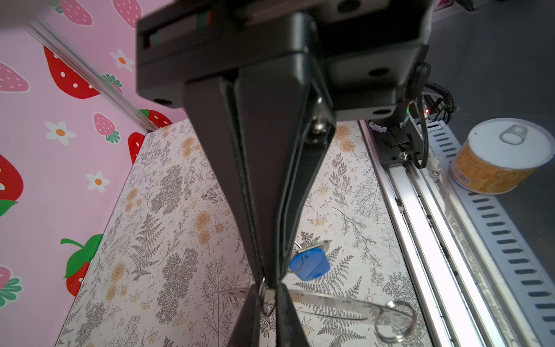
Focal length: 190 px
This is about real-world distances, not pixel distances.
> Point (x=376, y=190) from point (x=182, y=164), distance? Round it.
The distance separating point (x=376, y=190) and point (x=182, y=164) is roughly 0.50 m.
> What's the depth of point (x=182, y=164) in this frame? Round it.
Relative to the camera, point (x=182, y=164) sits at a depth of 0.57 m.
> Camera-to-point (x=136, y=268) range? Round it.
The scene depth at point (x=136, y=268) is 0.45 m.
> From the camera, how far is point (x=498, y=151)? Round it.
Point (x=498, y=151) appears at a camera distance of 0.24 m.
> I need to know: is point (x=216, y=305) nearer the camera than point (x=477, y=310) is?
no
